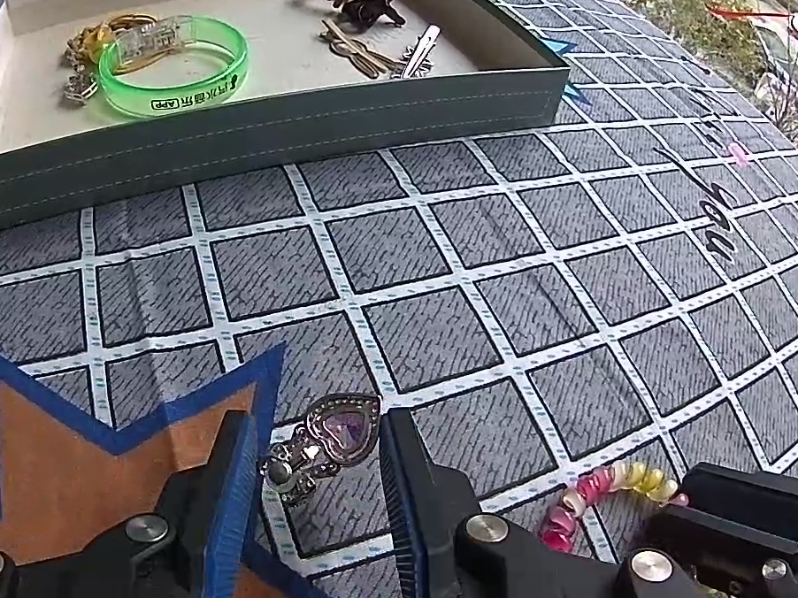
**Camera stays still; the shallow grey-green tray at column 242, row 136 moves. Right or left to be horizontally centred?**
right

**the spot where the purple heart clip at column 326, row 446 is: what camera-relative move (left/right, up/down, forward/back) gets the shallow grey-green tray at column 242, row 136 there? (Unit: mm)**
32 to the right, then 97 down, then 78 back

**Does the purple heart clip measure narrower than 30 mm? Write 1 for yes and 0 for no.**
1

